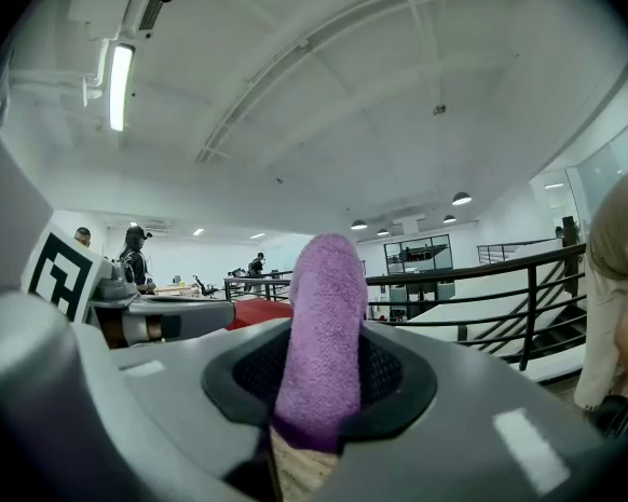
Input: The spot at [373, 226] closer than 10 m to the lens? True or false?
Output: true
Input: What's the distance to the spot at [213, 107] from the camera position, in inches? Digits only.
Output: 60.7
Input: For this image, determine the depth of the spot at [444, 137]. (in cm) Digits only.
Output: 247.3
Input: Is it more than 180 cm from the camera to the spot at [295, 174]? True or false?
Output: true
